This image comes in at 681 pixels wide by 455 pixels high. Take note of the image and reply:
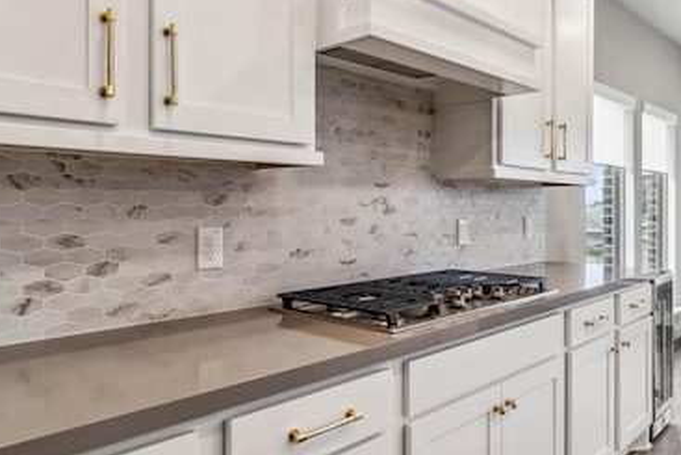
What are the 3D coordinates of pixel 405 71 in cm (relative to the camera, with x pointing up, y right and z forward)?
(57, 24, 207)

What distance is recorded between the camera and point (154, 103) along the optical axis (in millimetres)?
1310

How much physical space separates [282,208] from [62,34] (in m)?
0.87

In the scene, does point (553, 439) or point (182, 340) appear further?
point (553, 439)

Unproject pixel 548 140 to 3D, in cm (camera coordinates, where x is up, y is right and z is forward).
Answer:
(41, 97, 255)

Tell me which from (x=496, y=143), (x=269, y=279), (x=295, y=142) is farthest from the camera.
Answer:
(x=496, y=143)

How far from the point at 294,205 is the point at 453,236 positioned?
94cm

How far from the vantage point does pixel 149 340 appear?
1.43 meters

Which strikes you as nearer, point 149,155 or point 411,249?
point 149,155

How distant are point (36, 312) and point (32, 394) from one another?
447mm

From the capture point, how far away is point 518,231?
118 inches

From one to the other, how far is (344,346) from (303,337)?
0.48ft

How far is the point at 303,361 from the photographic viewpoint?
1.21m

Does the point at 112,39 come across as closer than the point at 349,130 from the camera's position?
Yes

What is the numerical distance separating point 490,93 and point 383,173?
1.80 ft

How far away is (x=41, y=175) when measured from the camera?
146 centimetres

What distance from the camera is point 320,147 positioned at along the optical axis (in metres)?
2.04

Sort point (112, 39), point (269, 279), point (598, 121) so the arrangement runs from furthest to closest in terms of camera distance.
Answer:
1. point (598, 121)
2. point (269, 279)
3. point (112, 39)

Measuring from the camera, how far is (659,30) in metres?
4.56

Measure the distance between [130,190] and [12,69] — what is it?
50cm

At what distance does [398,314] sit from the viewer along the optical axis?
148 centimetres

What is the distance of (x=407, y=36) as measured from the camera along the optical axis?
1644mm

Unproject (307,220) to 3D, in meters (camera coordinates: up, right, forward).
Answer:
(0.03, -0.11, 1.99)
